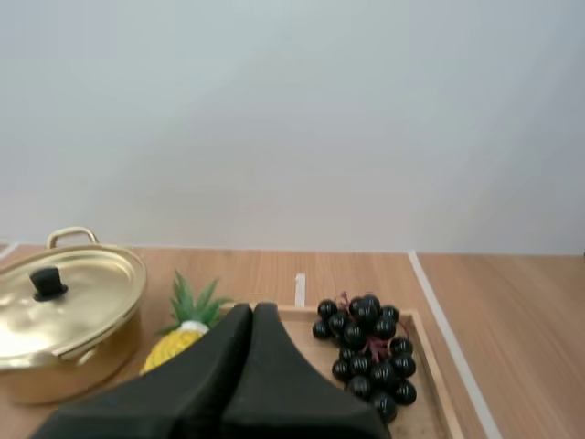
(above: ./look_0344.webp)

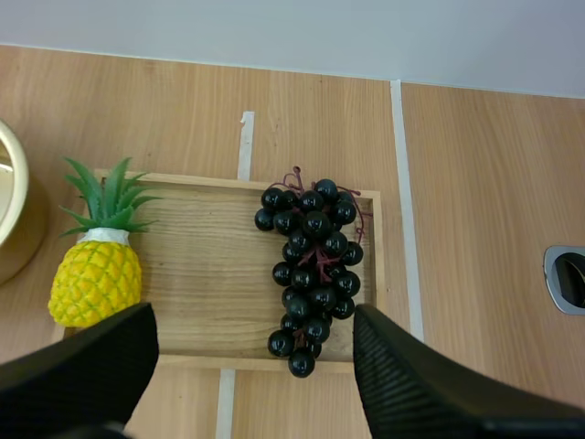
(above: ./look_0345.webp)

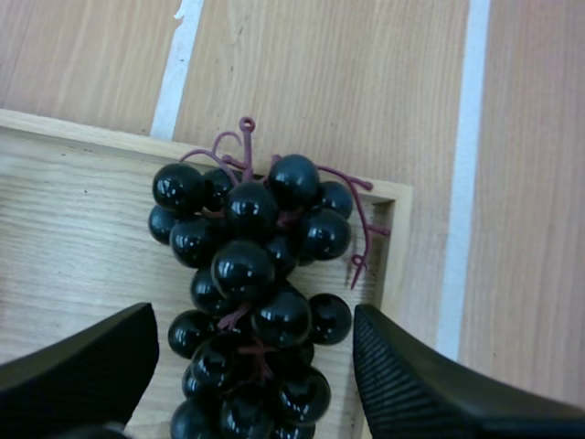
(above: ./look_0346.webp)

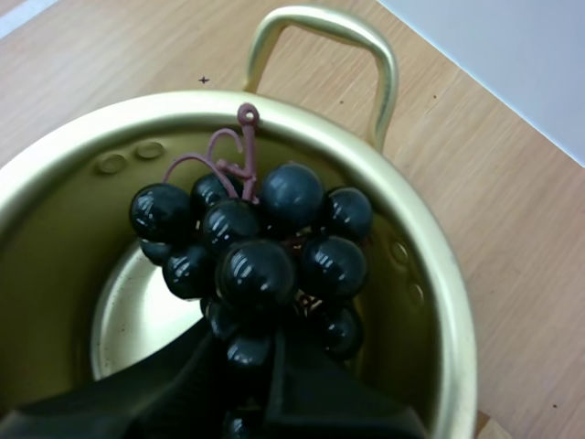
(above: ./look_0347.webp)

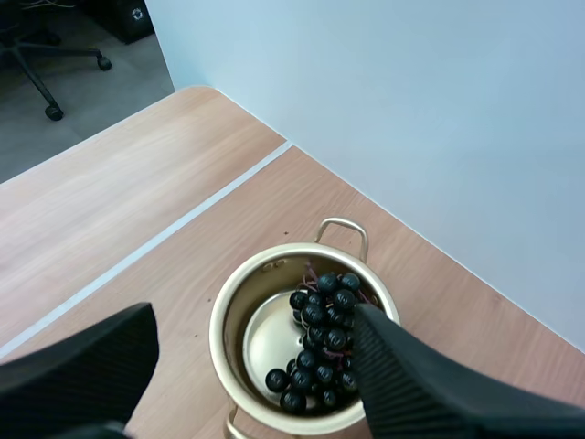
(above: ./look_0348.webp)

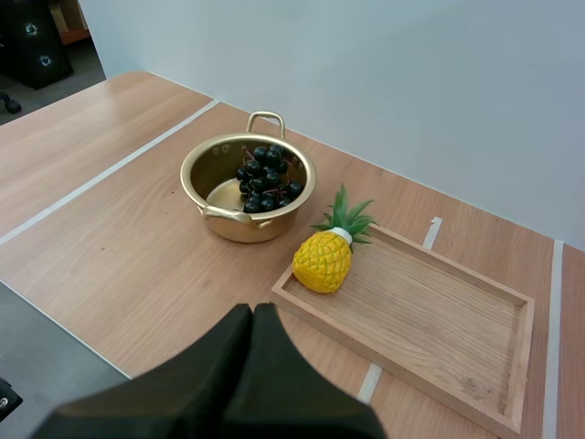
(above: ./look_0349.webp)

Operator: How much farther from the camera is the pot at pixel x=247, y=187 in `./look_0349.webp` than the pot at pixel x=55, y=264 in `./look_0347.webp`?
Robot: 33.3 centimeters
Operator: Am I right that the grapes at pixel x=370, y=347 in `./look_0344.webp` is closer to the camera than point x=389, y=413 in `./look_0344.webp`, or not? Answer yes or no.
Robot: No
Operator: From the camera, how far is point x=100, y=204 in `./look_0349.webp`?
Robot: 47.4 centimeters
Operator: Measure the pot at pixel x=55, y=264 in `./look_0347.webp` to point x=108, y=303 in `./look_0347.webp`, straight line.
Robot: 3.5 centimeters
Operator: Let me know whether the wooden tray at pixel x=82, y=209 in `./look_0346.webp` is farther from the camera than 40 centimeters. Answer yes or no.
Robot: No
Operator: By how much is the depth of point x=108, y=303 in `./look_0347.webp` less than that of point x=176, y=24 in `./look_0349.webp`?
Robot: 45.2 centimeters
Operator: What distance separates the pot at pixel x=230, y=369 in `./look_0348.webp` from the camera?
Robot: 27.8 centimeters
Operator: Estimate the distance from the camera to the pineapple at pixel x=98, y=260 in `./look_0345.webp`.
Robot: 25.0 centimeters
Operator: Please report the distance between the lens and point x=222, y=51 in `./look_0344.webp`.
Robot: 40.8 centimeters
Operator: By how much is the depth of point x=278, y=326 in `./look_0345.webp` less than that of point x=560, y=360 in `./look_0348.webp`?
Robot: 5.0 centimeters
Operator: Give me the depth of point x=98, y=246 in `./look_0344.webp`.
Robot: 40.4 centimeters
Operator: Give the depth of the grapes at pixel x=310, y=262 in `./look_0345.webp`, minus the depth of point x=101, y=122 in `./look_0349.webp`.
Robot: -30.5 centimeters
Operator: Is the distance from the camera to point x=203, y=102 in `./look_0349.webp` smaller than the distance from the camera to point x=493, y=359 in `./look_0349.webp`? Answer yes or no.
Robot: No
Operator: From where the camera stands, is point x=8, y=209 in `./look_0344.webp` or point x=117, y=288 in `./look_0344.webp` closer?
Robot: Point x=117, y=288 in `./look_0344.webp`
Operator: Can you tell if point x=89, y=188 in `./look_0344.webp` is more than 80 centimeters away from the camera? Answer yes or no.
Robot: No
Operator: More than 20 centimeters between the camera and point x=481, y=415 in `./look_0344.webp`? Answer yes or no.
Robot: Yes
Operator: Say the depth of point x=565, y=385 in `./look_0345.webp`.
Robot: 31.5 centimeters
